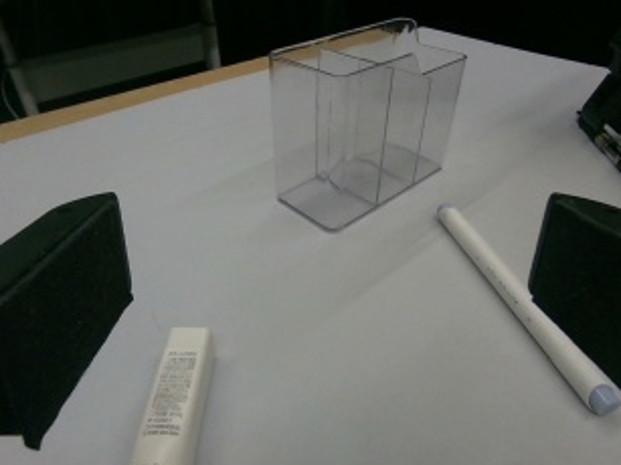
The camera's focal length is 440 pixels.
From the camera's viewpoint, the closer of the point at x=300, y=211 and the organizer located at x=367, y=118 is the organizer located at x=367, y=118.
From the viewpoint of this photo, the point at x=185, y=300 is 240 mm away.
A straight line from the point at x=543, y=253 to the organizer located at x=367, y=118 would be 173 mm long.
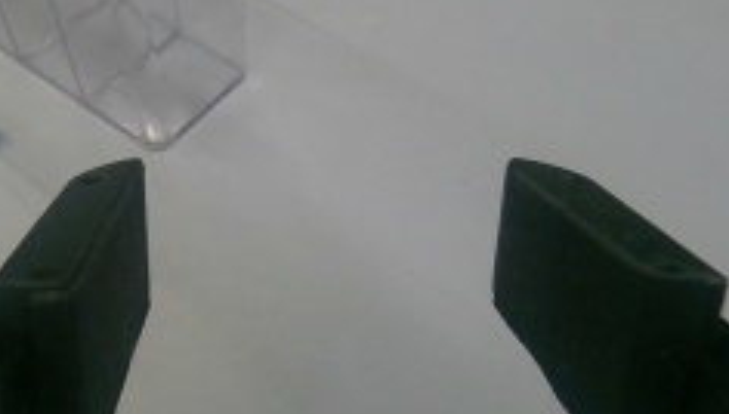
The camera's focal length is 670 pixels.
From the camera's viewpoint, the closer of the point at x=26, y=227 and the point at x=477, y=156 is the point at x=26, y=227.
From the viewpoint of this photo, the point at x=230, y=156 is 262 mm away.
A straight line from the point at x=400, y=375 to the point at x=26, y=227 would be 142 mm long.
